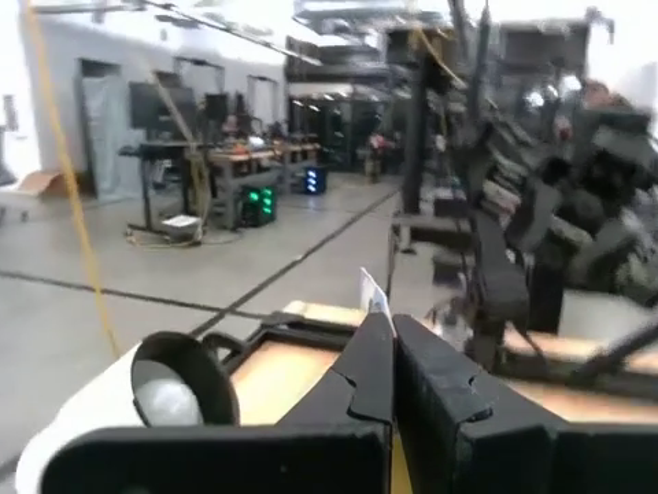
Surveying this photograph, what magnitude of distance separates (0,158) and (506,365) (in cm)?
634.1

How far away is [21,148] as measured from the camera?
5.574 metres

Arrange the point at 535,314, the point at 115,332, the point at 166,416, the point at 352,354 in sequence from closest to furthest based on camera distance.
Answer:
1. the point at 352,354
2. the point at 166,416
3. the point at 535,314
4. the point at 115,332

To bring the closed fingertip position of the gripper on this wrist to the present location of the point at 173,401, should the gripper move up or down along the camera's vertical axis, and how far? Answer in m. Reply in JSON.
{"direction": "down", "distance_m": 0.103}

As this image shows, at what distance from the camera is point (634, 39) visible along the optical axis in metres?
4.690

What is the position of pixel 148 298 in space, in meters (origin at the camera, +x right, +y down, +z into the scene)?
(-1.249, 0.359, 3.135)

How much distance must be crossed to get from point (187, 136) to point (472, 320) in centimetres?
429.8

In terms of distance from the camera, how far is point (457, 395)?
2.54 inches

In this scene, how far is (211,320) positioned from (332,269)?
124.9 centimetres

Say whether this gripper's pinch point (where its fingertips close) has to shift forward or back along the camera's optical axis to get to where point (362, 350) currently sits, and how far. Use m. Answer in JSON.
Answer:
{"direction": "back", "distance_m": 0.026}

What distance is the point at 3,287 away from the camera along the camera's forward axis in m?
3.268

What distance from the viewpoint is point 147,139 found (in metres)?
4.466

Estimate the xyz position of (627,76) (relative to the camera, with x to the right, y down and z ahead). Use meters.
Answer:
(3.332, -1.906, 4.786)

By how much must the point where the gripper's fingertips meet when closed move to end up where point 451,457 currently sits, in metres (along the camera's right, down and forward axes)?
(0.002, 0.009, -0.048)

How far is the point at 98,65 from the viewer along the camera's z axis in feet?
18.391

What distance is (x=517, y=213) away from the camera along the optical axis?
0.396 meters

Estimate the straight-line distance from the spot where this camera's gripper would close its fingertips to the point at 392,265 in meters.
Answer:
1.150

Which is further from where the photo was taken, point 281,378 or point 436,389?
point 281,378

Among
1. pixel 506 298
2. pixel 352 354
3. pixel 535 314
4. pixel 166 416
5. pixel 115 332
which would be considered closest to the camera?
pixel 352 354

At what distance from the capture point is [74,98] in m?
5.729

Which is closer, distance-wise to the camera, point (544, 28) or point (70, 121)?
point (544, 28)

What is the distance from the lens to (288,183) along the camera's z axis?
637.5cm

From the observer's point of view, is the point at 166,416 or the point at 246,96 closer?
the point at 166,416

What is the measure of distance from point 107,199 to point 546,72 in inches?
225.23

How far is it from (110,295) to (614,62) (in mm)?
5538

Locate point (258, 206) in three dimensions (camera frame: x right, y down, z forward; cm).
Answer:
(-81.0, -46.5, 519.6)

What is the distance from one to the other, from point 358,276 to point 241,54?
3.680 metres
